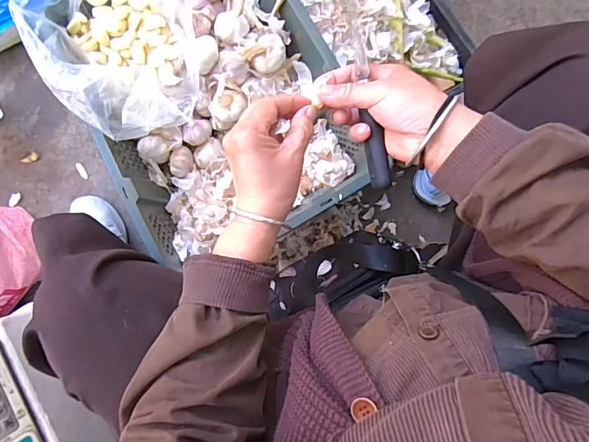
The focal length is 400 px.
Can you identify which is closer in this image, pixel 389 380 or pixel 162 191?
pixel 389 380

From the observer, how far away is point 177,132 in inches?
25.06

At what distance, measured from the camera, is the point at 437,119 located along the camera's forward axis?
0.32 metres

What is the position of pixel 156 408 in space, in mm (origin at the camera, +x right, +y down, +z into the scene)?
(-103, 138, 297)

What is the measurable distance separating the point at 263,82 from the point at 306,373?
0.45m

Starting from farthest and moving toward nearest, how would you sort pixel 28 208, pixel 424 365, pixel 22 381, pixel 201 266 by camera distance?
pixel 28 208 → pixel 22 381 → pixel 201 266 → pixel 424 365

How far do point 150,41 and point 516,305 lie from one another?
55.4cm

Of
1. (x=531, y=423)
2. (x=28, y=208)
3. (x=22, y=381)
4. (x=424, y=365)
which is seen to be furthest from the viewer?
(x=28, y=208)

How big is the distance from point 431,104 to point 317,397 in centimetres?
23.5

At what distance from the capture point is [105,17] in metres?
0.58

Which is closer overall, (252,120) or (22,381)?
(252,120)

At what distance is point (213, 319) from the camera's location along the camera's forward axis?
323 millimetres

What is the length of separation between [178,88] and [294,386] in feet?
1.45

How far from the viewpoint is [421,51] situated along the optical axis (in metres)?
0.71

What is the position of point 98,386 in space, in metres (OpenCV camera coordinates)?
(-0.170, 0.142, 0.341)

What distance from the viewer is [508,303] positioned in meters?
0.34

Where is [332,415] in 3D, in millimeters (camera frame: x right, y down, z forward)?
(24, 134, 294)

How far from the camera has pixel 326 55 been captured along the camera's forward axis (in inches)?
22.11

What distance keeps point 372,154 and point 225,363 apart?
217 mm

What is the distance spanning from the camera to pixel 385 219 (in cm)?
82.7

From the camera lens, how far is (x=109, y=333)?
337mm

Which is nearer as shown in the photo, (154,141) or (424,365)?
(424,365)

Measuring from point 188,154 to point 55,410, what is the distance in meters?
0.41
